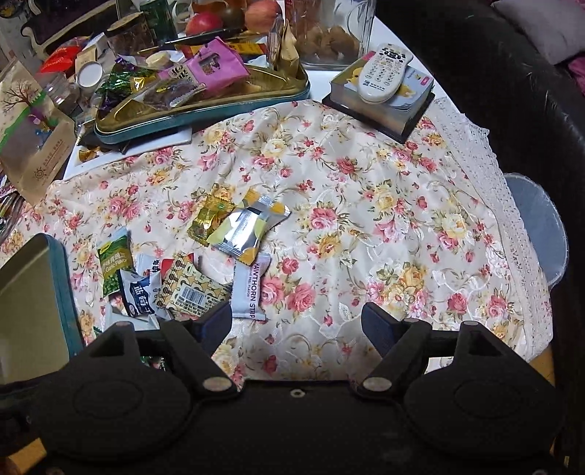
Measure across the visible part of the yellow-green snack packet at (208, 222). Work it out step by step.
True span: about 5.0 cm
Endpoints: (197, 241), (222, 199)
Span in pixels = sqrt((222 - 197)^2 + (241 - 199)^2) = 49 px
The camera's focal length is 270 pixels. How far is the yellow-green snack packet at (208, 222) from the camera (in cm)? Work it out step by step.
Depth = focal length * true span / span in pixels = 270 * 5.0 / 49 = 27.6 cm
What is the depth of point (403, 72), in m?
0.291
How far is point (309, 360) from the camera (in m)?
0.224
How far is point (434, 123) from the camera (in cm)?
32.9
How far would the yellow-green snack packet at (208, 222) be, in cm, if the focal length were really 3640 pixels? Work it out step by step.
Depth = focal length * true span / span in pixels = 3640 * 5.0 / 49 = 371.4 cm
